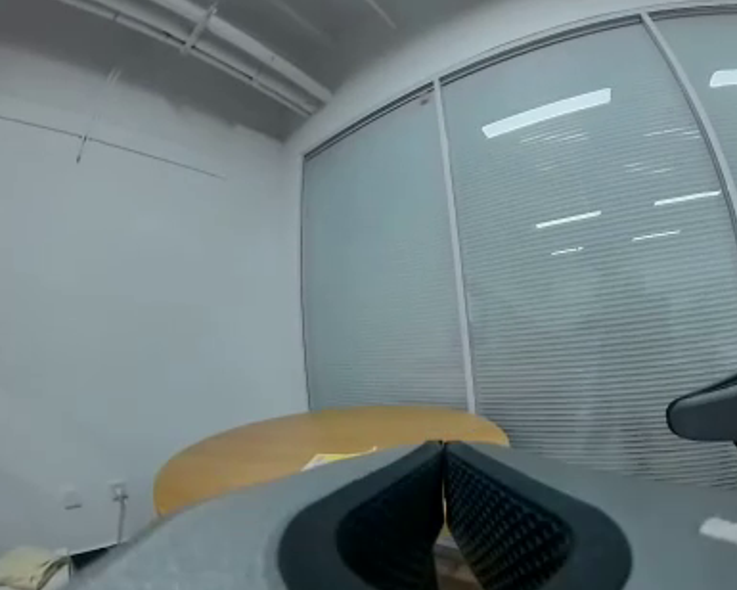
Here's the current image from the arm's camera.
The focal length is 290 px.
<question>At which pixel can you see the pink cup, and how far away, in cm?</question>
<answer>no pink cup visible</answer>
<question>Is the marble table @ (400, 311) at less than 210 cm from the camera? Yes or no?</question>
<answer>can't see any marble table</answer>
